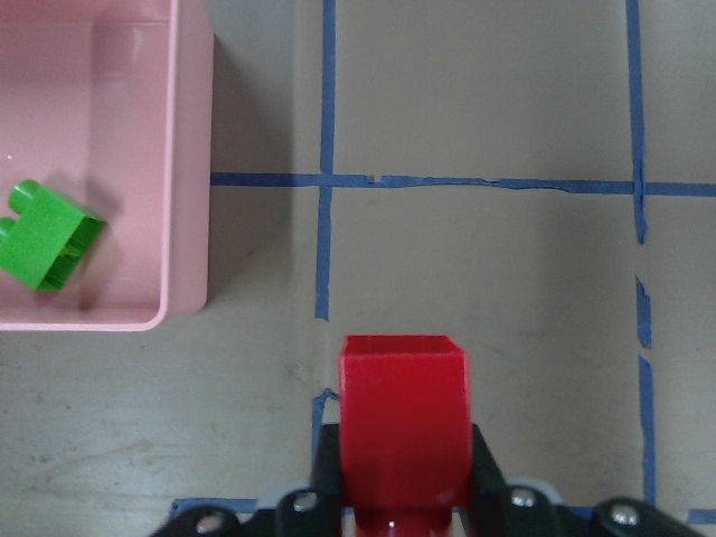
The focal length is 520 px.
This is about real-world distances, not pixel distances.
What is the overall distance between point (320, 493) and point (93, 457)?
337mm

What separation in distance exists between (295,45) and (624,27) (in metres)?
0.257

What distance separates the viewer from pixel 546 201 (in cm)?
39.3

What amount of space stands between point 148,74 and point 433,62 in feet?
0.721

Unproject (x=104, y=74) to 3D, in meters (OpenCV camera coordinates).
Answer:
(-0.197, -0.150, 0.400)

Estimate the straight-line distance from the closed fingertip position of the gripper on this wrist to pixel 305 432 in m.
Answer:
0.235

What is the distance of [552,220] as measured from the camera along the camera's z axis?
1.286ft

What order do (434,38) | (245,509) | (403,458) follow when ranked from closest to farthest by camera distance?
(403,458) → (245,509) → (434,38)

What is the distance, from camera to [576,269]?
38.9cm

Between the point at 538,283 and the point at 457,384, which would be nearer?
the point at 457,384

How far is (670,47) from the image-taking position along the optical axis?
1.320ft

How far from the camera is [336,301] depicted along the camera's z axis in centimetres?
38.8

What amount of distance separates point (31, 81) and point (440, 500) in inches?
17.14

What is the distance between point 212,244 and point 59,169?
0.130 m

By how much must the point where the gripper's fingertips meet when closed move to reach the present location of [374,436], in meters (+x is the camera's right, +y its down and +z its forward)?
(-0.008, -0.016, -0.032)

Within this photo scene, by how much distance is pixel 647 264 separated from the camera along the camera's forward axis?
38.9cm

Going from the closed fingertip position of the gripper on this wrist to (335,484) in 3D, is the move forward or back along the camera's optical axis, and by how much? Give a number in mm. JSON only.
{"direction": "back", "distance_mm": 38}

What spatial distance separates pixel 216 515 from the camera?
0.104m

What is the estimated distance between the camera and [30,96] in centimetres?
39.9

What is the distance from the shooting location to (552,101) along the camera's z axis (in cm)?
39.9

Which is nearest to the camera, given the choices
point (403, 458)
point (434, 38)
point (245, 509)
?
point (403, 458)

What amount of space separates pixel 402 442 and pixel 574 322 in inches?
11.69

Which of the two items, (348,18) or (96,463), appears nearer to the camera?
(96,463)

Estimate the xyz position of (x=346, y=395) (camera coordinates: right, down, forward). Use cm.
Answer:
(-0.3, 3.2, 12.9)

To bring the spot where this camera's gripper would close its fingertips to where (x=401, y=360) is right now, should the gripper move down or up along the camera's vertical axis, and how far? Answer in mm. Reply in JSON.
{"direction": "up", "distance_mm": 35}

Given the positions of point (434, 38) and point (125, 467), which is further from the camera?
point (434, 38)

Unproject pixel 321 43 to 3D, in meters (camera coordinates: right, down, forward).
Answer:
(-0.030, -0.175, 0.404)
